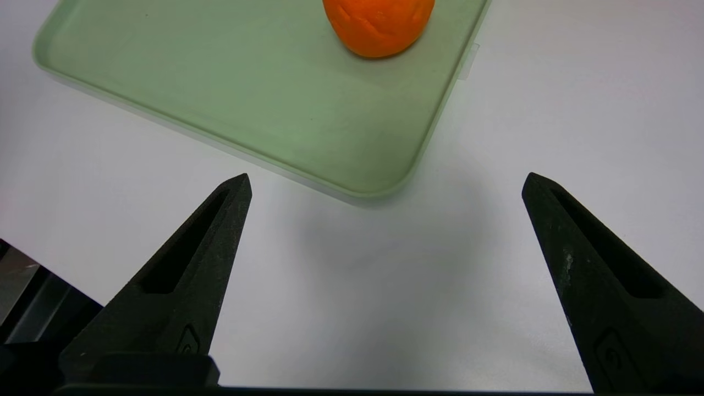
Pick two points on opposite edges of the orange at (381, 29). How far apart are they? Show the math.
Real span ≈ 5.9 cm
Opposite edges: (333, 29), (423, 29)
Span in the image = 423 - 333 = 90 px
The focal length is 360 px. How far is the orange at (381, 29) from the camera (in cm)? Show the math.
Distance = focal length · real span / span in the image = 360 · 5.9 / 90 = 23.6 cm
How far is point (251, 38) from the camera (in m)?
0.294
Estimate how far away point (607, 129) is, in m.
0.222
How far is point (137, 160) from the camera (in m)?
0.287
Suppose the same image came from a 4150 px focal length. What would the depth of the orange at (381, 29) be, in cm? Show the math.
Distance = focal length · real span / span in the image = 4150 · 5.9 / 90 = 272.1 cm
